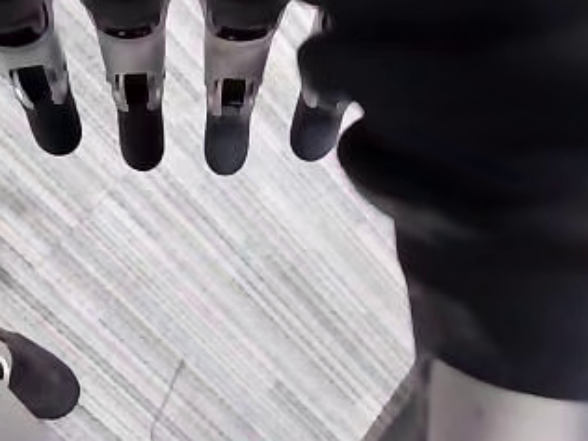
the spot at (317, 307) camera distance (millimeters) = 731
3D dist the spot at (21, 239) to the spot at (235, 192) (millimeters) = 258
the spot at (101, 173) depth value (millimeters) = 614
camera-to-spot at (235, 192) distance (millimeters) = 697
